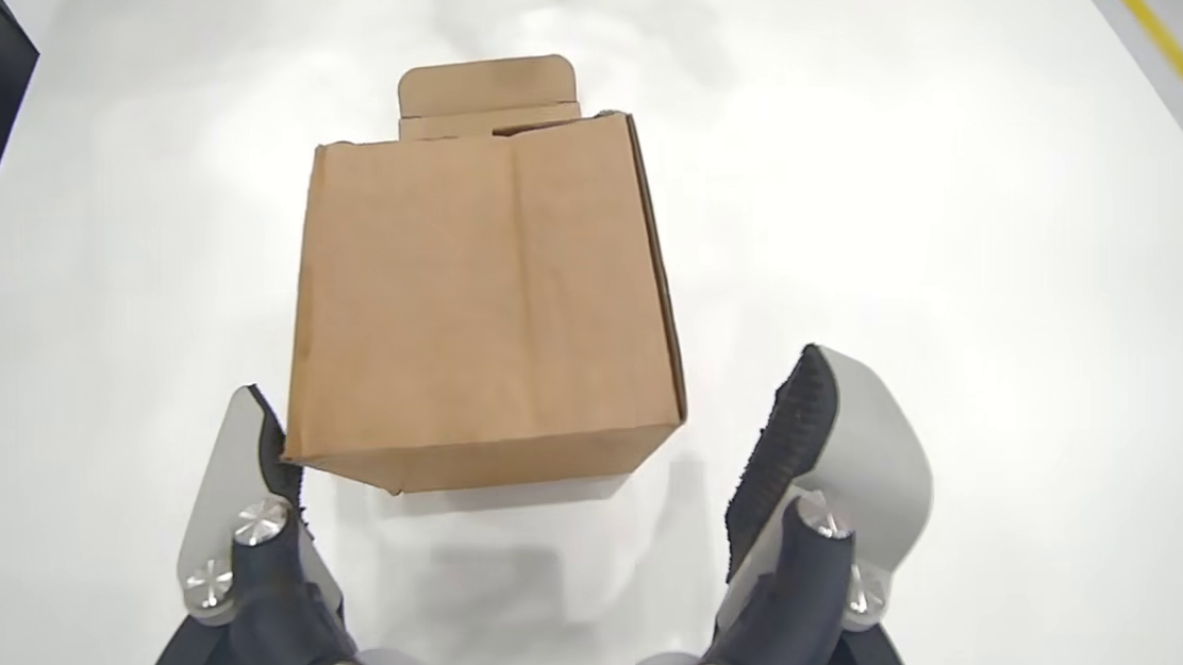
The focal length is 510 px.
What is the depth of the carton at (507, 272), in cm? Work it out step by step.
Physical size: about 7.8 cm
Edges: (298, 289), (662, 260)
Size in pixels = sqrt((662 - 298)^2 + (289 - 260)^2) = 365 px
Distance = focal length * physical size / size in pixels = 510 * 7.8 / 365 = 10.9 cm
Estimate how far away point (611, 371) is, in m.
0.097
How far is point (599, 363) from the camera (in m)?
0.098
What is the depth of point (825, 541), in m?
0.072
